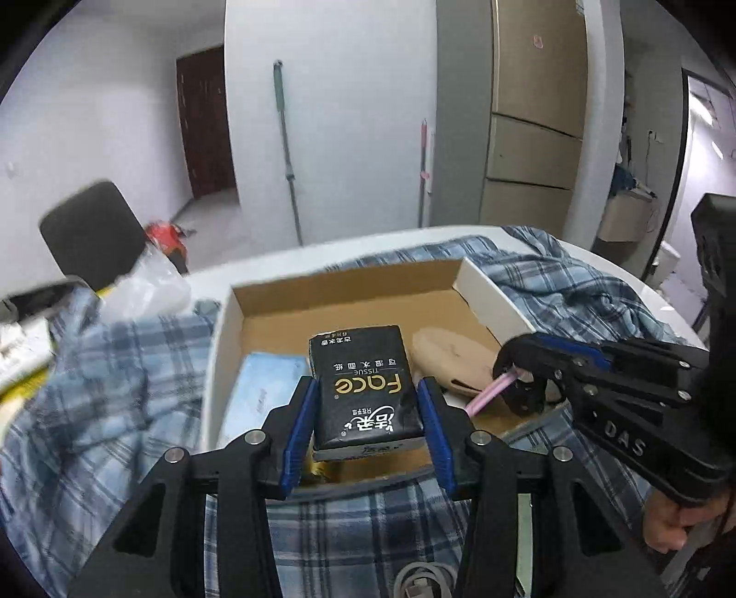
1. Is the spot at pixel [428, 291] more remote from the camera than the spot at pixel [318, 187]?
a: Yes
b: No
b
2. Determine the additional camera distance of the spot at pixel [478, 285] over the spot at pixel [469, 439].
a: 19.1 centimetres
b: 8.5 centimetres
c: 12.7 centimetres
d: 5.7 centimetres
a
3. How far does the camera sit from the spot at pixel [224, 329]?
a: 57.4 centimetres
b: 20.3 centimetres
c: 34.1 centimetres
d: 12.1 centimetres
b
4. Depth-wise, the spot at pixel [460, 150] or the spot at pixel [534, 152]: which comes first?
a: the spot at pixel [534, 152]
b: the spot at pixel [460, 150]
a
